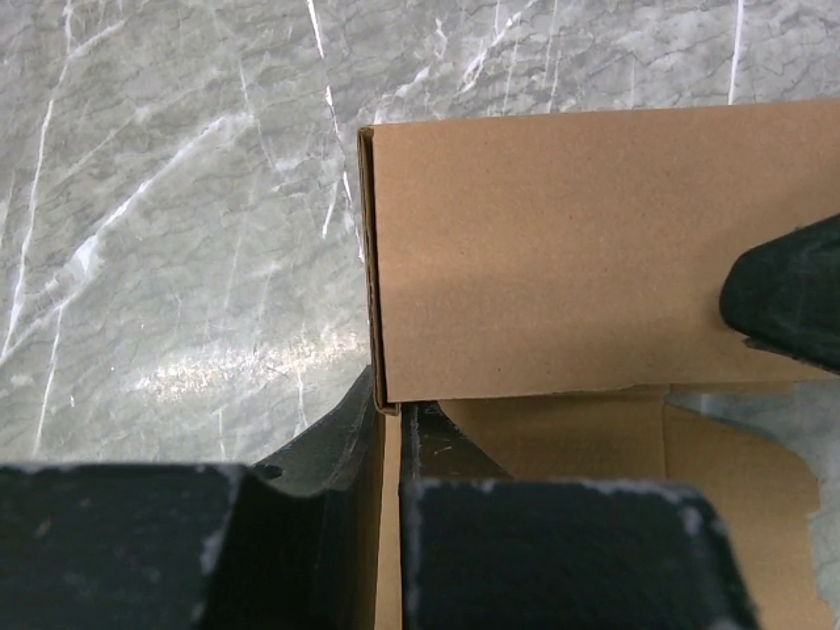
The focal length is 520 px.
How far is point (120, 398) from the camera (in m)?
0.203
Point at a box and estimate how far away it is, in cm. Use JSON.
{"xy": [553, 255], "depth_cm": 10.4}
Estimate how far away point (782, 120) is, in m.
0.106
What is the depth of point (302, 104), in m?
0.220
